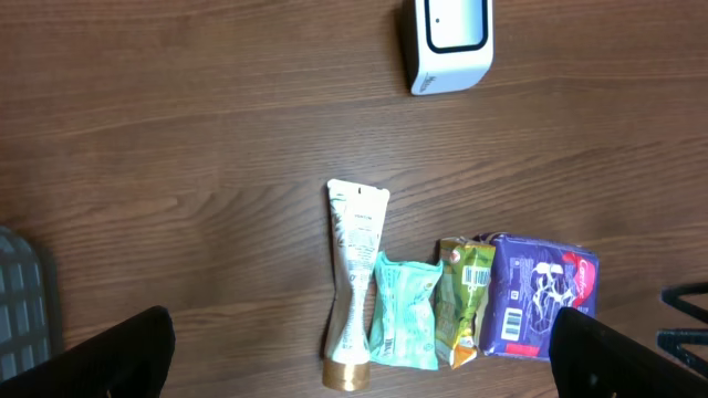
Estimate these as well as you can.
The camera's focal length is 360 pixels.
- the purple packet seen at (544, 271) axial distance ahead of gripper (centimetres): 24.2
- the purple packet seen at (544, 271) lateral displacement relative to the gripper (centimetres; use signs: + is right): 20.4
